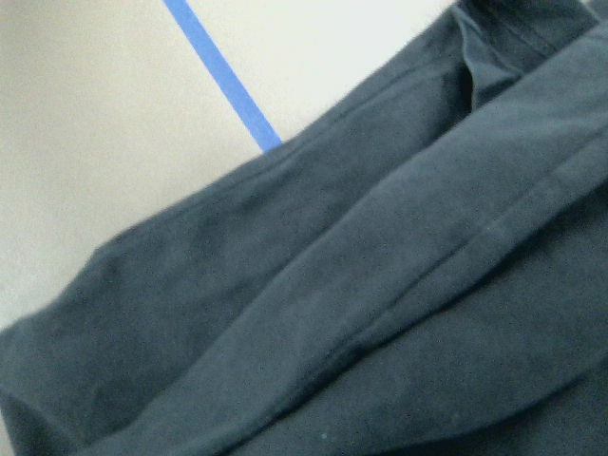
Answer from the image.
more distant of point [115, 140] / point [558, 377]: point [115, 140]
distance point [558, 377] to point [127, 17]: 10 in
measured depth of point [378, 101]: 7 in
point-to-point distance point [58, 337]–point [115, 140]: 4 in
